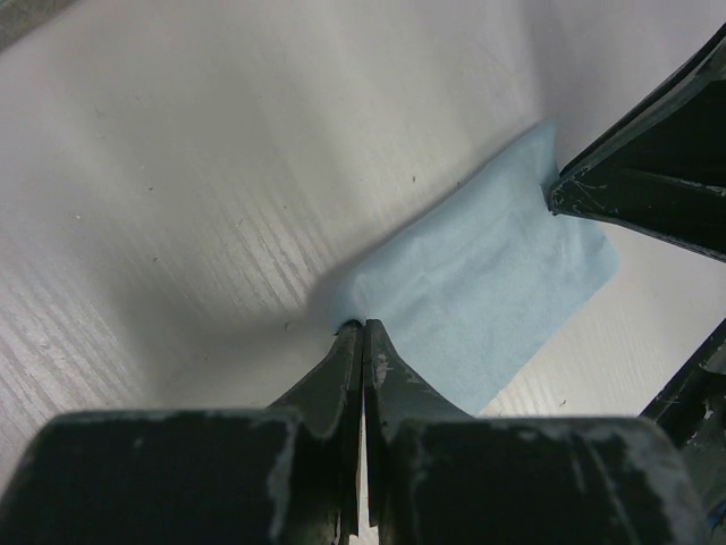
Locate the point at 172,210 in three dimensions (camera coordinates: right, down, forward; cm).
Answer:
(-5.7, -1.8, 12.9)

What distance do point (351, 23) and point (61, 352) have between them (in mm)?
135

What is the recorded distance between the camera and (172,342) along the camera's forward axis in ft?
0.428

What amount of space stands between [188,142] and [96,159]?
25 millimetres

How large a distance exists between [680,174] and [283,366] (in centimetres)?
14.6

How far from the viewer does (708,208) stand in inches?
5.71

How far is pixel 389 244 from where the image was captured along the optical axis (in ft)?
0.526

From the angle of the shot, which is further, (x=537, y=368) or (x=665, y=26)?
(x=665, y=26)

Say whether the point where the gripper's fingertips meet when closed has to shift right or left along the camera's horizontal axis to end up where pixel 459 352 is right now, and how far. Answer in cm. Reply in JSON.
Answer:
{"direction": "right", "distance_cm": 3.8}

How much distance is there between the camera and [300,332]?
0.486 ft

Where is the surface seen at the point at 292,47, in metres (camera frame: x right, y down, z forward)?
(-0.025, -0.072, 0.141)

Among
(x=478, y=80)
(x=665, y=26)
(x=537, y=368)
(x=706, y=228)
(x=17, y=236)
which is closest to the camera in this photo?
(x=17, y=236)

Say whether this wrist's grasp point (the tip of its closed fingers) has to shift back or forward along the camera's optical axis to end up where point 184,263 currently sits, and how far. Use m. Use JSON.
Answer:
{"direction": "back", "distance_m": 0.018}

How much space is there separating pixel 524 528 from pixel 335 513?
40 mm

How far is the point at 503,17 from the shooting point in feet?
0.586

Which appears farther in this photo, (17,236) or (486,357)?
(486,357)

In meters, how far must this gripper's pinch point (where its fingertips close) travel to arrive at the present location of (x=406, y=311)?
0.022

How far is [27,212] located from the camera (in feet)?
0.372

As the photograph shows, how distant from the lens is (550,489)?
0.030m

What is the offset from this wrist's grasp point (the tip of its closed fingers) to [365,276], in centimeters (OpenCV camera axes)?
(0.1, -1.7, 0.5)

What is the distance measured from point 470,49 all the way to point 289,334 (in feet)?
0.423

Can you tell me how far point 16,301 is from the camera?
4.46 inches

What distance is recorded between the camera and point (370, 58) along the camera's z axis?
0.505 feet

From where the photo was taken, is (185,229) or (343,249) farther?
(343,249)

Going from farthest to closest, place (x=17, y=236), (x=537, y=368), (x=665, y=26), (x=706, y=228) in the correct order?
1. (x=665, y=26)
2. (x=537, y=368)
3. (x=706, y=228)
4. (x=17, y=236)

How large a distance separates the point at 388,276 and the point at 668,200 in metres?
0.101

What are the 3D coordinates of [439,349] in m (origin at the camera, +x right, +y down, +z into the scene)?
(0.027, 0.030, 0.171)
